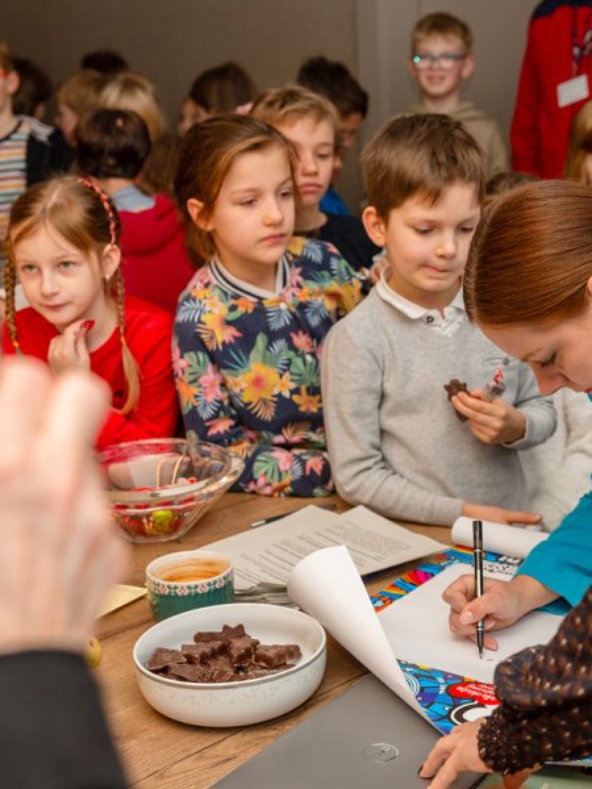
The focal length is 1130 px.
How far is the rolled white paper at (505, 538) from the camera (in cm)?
171.9
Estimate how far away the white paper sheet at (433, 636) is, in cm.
144.9
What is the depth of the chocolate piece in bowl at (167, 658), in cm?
129.2
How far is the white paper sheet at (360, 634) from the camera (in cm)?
134.7
